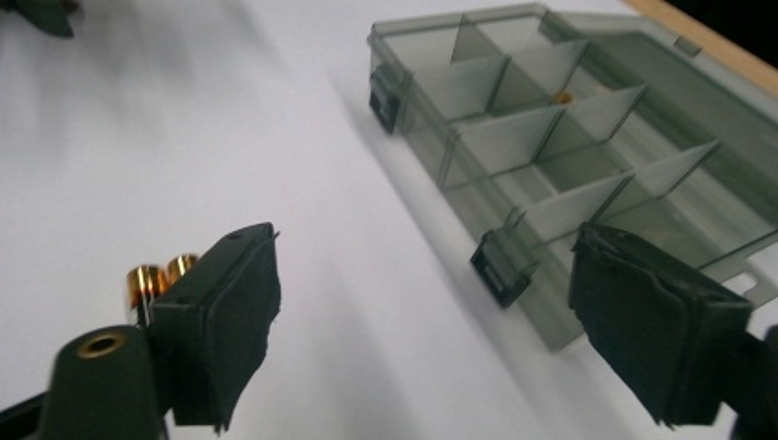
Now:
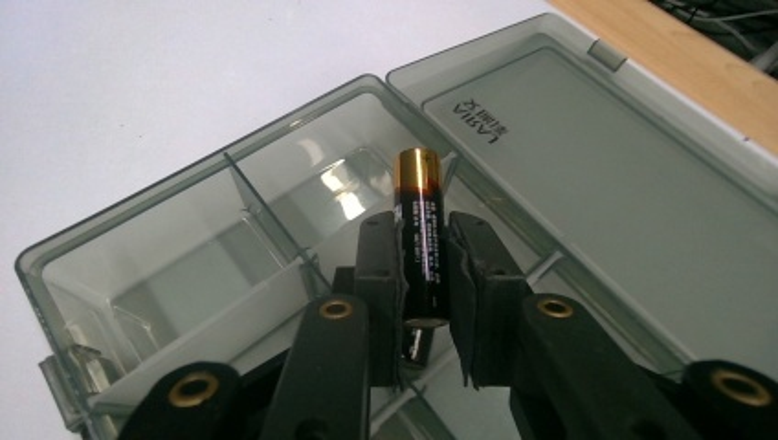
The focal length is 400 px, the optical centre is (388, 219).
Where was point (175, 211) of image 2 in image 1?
[427, 41]
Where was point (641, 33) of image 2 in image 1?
[717, 56]
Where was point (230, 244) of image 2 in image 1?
hidden
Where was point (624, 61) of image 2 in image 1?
[699, 51]
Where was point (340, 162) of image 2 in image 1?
hidden
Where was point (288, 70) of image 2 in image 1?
hidden
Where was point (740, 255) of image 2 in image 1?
[771, 162]
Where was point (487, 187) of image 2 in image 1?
[604, 58]
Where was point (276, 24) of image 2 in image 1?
out of view
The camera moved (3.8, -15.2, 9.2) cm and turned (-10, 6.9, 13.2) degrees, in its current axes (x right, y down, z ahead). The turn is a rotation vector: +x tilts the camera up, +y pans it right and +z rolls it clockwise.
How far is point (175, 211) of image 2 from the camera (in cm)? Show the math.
Same point in image 1: (427, 41)
Lens distortion: small
Without the rotation = (427, 41) rotated by (10, -6.9, -13.2) degrees = (326, -50)
Shift in y = -50 − 211 = -261 px
Pixels from centre = -50 − 219 = -269 px
Depth = (focal length × move down − pixels from centre × move ahead) ÷ shift = (400 × (-15.2) − (-269) × 9.2) ÷ (-261) = (-6080 − (-2474.8)) ÷ (-261) = -3605.2 ÷ (-261) = 13.8 cm
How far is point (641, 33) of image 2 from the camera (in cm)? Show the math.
Same point in image 1: (717, 56)
Lens distortion: small
Without the rotation = (717, 56) rotated by (10, -6.9, -13.2) degrees = (619, -84)
Shift in y = -84 − 33 = -117 px
Pixels from centre = -84 − 219 = -303 px
Depth = (focal length × move down − pixels from centre × move ahead) ÷ shift = (400 × (-15.2) − (-303) × 9.2) ÷ (-117) = (-6080 − (-2787.6)) ÷ (-117) = -3292.4 ÷ (-117) = 28.1 cm
